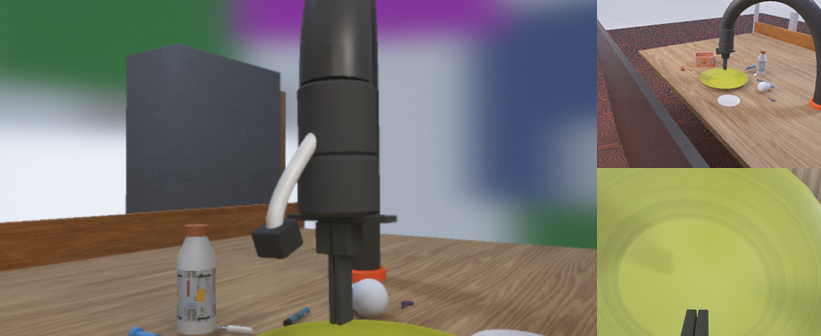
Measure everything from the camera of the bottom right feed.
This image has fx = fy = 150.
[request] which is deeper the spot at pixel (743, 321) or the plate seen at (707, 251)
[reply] The spot at pixel (743, 321).
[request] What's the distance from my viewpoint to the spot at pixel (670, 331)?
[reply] About 17.0 cm.
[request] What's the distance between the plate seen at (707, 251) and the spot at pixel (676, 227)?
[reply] About 3.5 cm.
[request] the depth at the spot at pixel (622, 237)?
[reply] About 13.1 cm.
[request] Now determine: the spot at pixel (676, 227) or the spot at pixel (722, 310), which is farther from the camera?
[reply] The spot at pixel (722, 310).
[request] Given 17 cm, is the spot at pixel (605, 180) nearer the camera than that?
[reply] Yes.
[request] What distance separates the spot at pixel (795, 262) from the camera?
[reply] About 12.3 cm.
